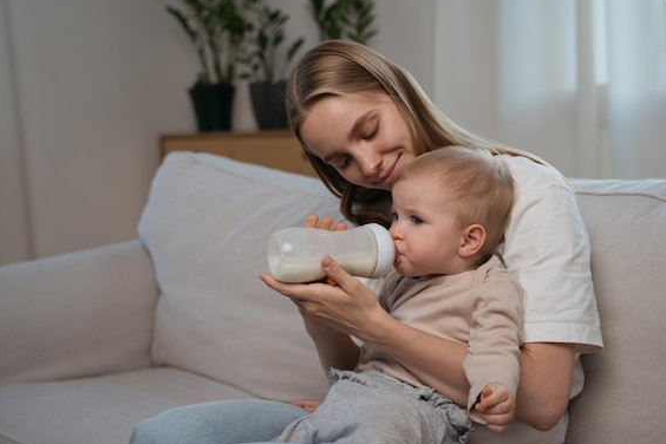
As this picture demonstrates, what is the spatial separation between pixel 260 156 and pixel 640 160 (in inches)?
53.0

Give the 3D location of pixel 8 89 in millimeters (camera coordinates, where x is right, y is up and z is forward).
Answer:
(-1191, 488, 2995)

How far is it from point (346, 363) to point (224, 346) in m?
0.53

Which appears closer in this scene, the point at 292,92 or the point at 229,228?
the point at 292,92

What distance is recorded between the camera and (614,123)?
6.84 ft

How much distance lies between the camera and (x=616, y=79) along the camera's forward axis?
2045mm

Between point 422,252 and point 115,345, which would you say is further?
point 115,345

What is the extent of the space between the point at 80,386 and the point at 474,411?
1.05 meters

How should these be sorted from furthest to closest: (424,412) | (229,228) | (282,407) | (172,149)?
(172,149) > (229,228) > (282,407) > (424,412)

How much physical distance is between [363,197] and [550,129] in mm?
971

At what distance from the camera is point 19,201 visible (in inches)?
121

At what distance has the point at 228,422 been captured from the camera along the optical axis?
1149 mm

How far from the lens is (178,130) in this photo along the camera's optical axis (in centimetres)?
368

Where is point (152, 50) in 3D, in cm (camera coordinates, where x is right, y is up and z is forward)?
(-78, 74, 352)

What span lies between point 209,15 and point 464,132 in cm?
221

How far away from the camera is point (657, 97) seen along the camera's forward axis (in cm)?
202

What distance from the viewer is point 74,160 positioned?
3.25 meters

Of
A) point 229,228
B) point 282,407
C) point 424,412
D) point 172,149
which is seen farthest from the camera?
point 172,149

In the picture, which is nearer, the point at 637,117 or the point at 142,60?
the point at 637,117

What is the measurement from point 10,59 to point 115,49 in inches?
18.9

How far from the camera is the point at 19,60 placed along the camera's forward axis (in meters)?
3.03

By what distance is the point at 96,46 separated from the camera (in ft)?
10.8

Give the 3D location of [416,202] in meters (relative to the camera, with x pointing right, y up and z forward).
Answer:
(0.11, 0.03, 1.10)
